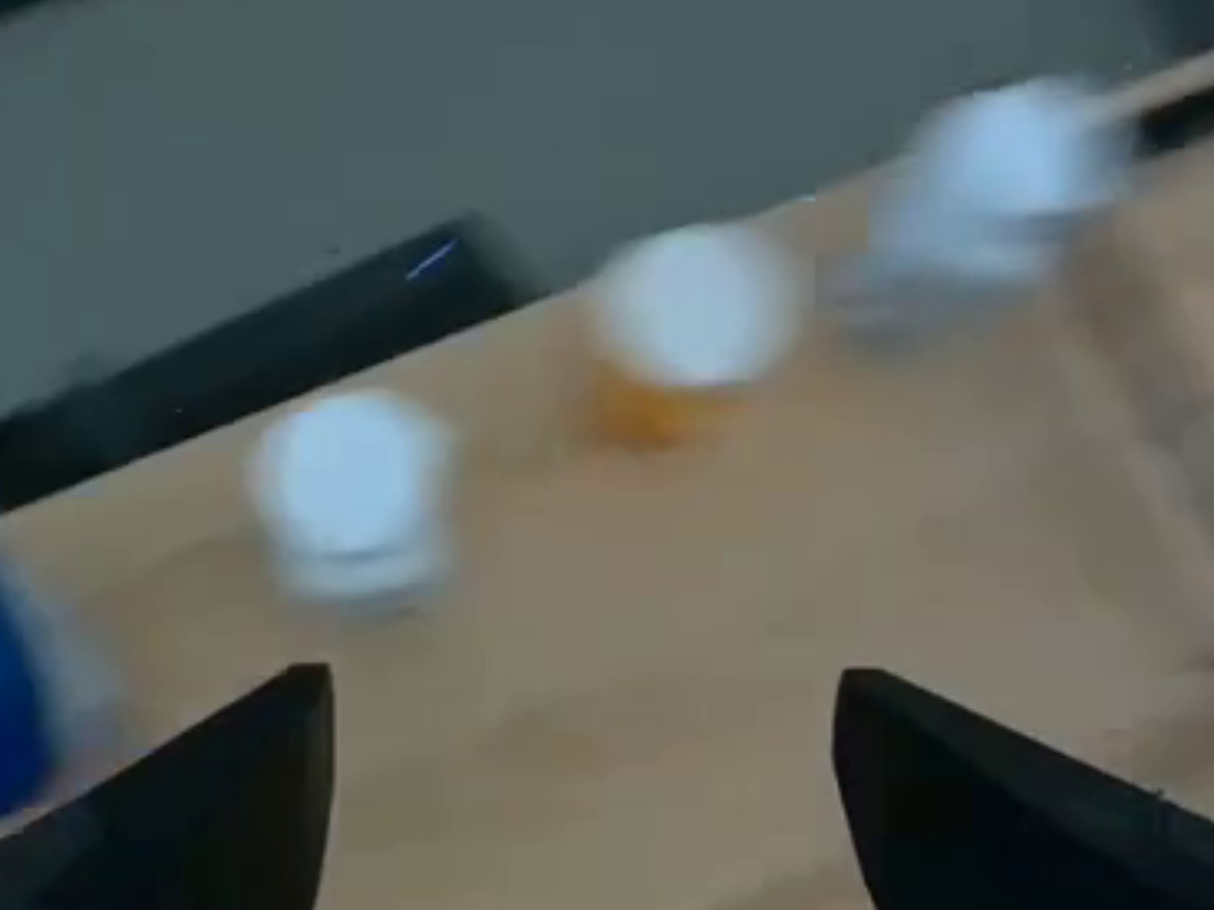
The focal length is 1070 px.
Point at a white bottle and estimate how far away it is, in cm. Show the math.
Position in the image: (348, 466)
Opposite edges: (255, 501), (443, 501)
Apparent size = 443 - 255 = 188 px
Real size ~ 4.4 cm
Distance from the camera = focal length * real size / apparent size = 1070 * 4.4 / 188 = 25.0 cm
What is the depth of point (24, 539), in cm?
32.5
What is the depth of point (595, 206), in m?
1.428
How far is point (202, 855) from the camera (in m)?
0.069
